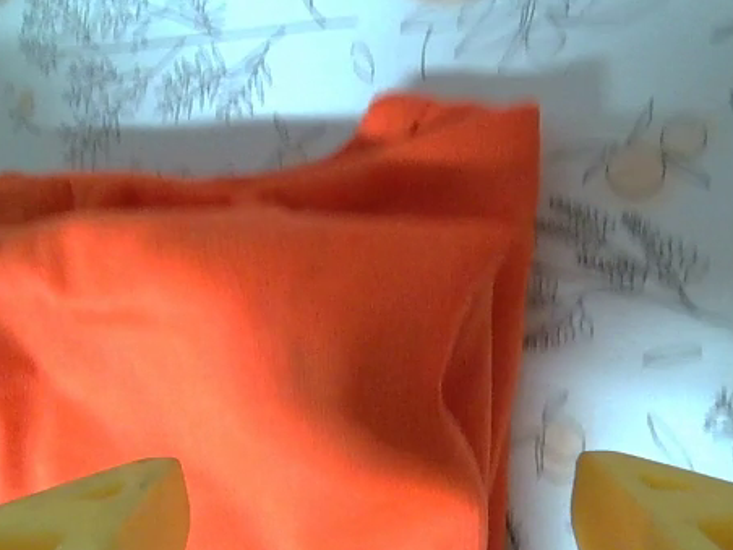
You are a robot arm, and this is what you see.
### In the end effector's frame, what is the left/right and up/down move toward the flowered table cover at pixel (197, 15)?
5.5cm to the left, 5.3cm up.

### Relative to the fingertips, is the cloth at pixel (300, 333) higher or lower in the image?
Higher.

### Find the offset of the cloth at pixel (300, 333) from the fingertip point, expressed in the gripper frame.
1.5cm to the left, 0.5cm up, 3.3cm forward.

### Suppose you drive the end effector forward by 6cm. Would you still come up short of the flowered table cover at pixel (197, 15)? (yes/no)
Yes.

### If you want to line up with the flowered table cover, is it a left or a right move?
Left.

